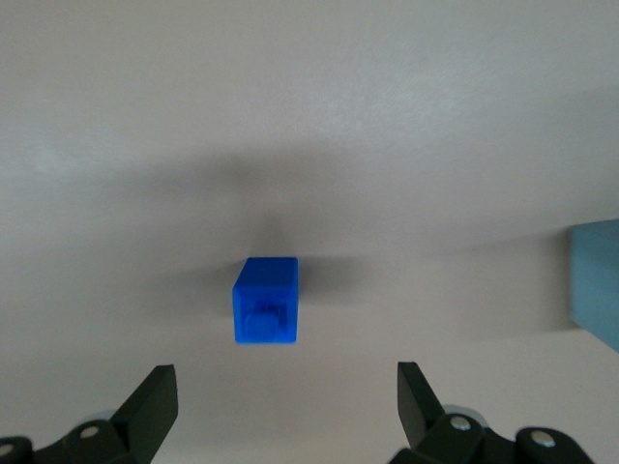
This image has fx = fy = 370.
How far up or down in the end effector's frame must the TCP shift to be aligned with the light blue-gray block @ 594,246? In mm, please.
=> up by 24 mm
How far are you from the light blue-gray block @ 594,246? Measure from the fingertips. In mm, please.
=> 273 mm
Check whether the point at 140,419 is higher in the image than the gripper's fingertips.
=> no
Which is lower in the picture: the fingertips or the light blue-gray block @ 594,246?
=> the fingertips
